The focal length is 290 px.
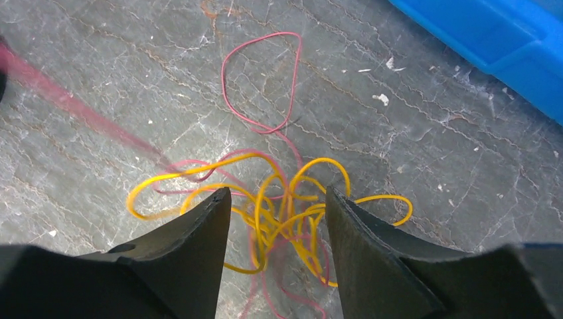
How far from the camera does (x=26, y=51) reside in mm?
212

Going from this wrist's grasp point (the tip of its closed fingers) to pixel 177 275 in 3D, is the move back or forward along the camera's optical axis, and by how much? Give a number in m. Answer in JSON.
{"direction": "back", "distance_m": 0.077}

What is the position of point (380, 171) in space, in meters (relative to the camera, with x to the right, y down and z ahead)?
(0.062, 0.007, 0.178)

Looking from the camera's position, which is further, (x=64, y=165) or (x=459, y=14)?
(x=64, y=165)

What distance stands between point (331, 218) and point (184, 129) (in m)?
0.117

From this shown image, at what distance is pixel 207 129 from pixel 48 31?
148 mm

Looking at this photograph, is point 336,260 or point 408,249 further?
point 336,260

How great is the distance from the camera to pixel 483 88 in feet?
0.592

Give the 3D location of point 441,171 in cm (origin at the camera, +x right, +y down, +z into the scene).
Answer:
(9.9, 0.7, 17.5)

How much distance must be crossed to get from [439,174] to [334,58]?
0.325ft

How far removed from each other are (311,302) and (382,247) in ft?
0.376

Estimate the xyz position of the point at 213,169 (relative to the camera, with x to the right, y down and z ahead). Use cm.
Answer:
(-4.3, 0.6, 18.7)

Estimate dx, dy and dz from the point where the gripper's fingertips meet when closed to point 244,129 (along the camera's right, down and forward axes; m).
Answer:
(-0.022, -0.037, 0.040)

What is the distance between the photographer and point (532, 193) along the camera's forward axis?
169mm

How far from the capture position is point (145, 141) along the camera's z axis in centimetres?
19.3

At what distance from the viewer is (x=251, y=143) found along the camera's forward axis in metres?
0.187

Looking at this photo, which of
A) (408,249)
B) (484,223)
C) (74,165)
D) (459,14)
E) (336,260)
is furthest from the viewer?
(74,165)

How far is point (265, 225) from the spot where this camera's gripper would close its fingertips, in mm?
38

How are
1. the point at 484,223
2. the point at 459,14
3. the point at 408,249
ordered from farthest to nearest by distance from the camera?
the point at 484,223 > the point at 459,14 > the point at 408,249

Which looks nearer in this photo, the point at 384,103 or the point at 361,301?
the point at 361,301

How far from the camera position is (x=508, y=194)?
0.557 feet

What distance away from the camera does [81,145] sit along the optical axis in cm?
19.7

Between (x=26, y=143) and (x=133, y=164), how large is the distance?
83mm

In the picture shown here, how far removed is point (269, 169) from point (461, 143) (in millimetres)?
120

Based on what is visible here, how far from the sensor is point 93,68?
205 mm

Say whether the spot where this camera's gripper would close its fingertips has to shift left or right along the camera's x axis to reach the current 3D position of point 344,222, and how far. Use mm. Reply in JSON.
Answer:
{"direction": "right", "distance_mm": 25}

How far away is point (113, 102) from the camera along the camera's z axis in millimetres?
200
